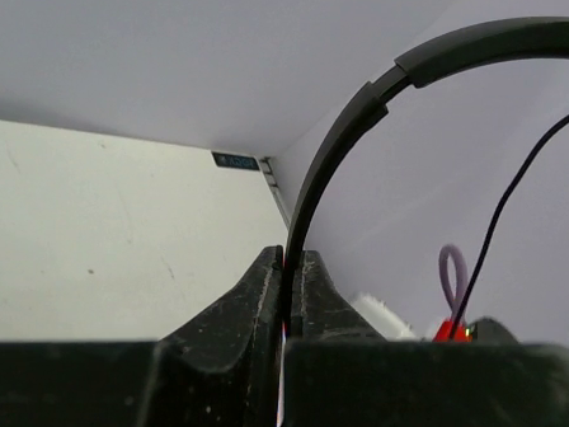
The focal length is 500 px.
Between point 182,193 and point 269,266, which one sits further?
point 182,193

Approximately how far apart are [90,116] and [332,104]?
426 mm

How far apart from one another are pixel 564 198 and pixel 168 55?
1.912ft

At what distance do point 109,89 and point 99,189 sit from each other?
13.6 centimetres

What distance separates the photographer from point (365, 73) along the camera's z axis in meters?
0.875

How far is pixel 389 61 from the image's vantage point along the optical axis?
871mm

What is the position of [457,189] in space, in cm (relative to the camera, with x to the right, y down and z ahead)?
(27.8, -3.8, 78.5)

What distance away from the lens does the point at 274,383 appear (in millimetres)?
105

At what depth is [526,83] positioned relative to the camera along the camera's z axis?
0.718 m

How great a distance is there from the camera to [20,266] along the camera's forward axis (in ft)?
1.845

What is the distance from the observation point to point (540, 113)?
0.705m

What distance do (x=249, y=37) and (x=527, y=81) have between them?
414 mm

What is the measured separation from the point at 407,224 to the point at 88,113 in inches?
20.69

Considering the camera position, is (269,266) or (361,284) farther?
(361,284)

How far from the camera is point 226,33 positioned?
66.6cm

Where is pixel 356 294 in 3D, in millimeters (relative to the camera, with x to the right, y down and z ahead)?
(131, 146, 905)

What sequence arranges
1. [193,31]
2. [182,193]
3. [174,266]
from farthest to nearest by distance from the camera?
[182,193], [174,266], [193,31]

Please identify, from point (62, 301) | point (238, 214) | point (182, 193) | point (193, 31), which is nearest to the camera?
point (62, 301)

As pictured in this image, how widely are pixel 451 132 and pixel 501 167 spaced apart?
0.098 metres

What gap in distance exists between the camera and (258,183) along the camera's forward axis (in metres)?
0.936

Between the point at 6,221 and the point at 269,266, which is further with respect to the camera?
the point at 6,221

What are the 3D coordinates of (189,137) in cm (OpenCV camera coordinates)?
(-15.8, -12.7, 84.5)

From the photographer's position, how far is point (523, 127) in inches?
28.38
